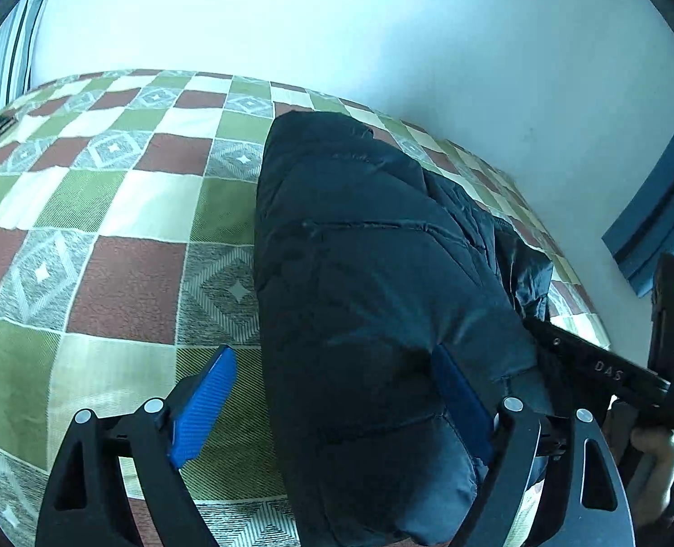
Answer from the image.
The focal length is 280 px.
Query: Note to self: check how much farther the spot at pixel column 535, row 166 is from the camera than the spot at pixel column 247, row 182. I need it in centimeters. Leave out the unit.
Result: 54.2
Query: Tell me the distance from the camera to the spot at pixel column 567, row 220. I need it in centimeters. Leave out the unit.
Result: 73.7
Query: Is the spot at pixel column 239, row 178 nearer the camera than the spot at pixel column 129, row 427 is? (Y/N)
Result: N
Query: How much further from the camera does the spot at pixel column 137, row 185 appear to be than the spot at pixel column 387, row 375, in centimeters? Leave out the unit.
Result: 14.7
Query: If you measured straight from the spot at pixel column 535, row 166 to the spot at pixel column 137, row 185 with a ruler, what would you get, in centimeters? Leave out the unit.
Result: 126.8
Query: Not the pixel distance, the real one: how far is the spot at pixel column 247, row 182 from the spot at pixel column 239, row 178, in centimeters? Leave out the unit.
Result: 1.2
